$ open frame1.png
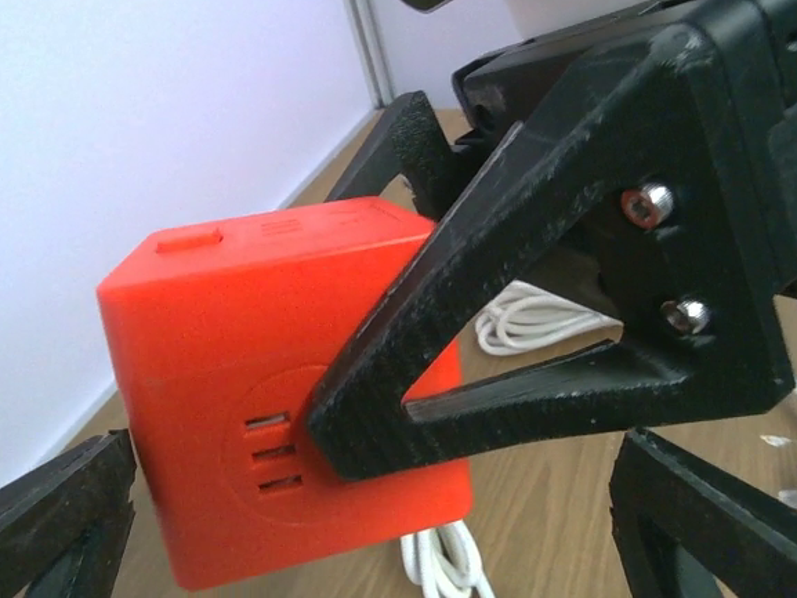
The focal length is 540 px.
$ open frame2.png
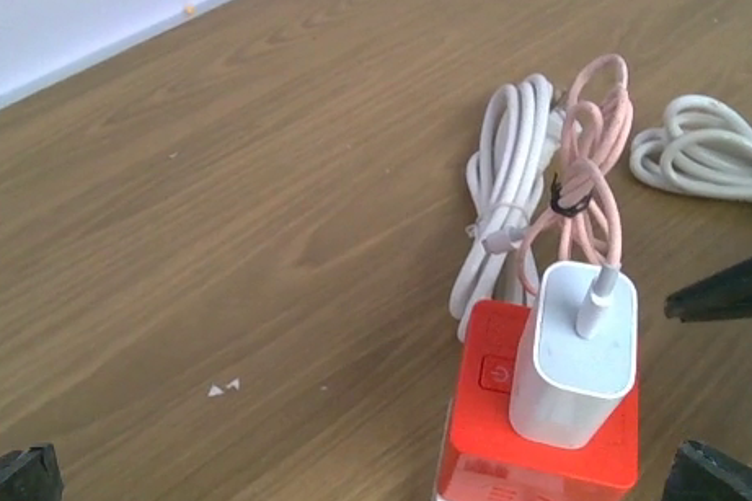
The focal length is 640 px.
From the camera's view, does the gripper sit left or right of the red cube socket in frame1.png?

Right

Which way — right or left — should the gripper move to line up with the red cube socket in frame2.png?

Right

